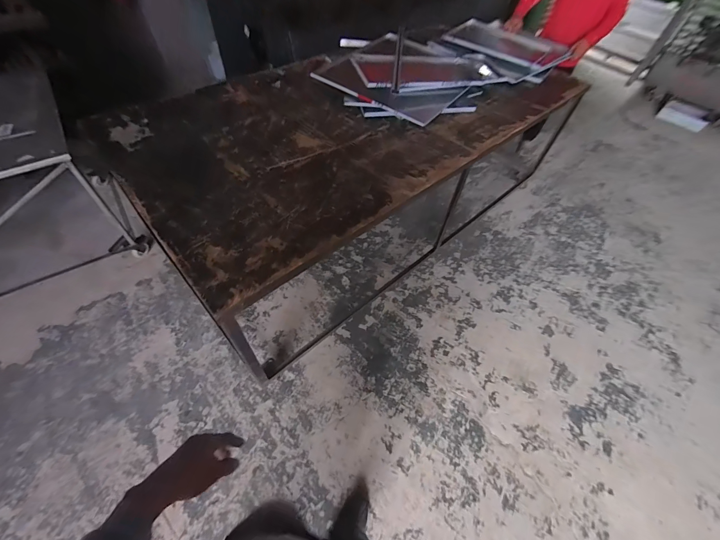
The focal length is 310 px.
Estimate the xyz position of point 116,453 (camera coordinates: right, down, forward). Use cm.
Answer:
(-92.2, 69.5, 118.8)

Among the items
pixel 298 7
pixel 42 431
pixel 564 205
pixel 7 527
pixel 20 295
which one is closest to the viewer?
pixel 7 527

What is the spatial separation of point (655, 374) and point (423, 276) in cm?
116.9

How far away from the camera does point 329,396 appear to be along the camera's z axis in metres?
1.378

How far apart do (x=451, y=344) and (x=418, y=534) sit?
2.530ft

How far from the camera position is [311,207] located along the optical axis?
1.074 metres

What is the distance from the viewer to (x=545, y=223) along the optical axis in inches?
78.63

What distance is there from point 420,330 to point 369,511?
78.3cm

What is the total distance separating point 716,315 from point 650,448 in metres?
0.920

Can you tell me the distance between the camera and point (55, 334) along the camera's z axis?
54.50 inches

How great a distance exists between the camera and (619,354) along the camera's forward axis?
1510 millimetres

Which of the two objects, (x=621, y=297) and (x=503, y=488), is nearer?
(x=503, y=488)

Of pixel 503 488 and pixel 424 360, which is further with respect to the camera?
pixel 424 360

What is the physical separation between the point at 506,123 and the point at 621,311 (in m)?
1.147

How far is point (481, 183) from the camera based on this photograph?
2204 millimetres

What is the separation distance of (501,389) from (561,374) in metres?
0.325

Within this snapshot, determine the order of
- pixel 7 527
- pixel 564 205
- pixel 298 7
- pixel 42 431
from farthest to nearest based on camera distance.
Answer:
pixel 564 205 → pixel 298 7 → pixel 42 431 → pixel 7 527

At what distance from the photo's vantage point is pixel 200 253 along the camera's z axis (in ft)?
3.011

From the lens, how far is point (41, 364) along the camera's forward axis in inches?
51.26

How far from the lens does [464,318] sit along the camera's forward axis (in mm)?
1646

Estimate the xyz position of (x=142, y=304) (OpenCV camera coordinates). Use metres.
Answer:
(-1.056, 0.166, 1.522)

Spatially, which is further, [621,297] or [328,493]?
[621,297]

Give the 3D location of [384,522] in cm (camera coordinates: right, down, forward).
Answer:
(9.0, 92.0, 114.3)
